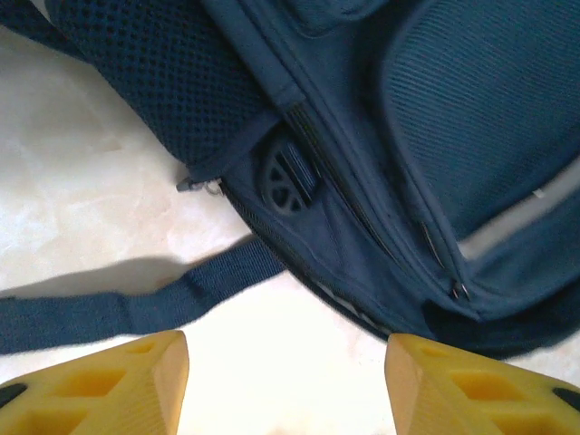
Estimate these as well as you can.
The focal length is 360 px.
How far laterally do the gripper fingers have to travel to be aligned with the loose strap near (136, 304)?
Left by 7.0 centimeters.
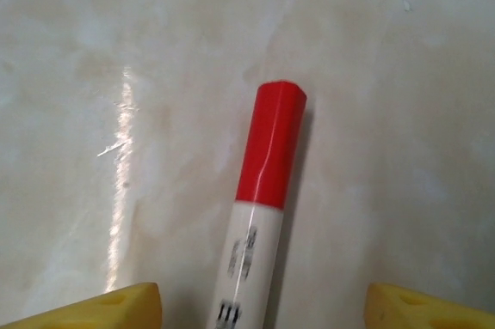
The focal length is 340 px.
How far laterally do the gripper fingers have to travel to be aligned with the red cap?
Right by 0.2 centimeters.
